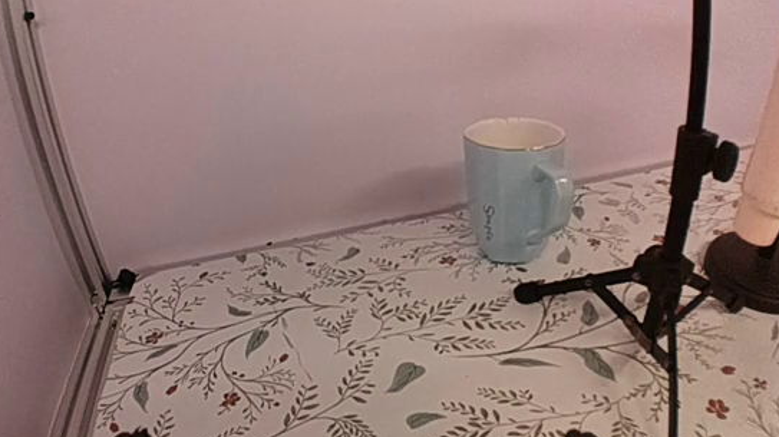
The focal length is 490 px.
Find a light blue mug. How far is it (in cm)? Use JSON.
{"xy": [518, 179], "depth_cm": 35.4}
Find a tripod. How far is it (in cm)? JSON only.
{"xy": [662, 268], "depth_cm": 25.4}
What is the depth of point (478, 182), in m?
0.380
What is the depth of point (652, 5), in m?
0.496
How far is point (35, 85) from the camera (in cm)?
38.8
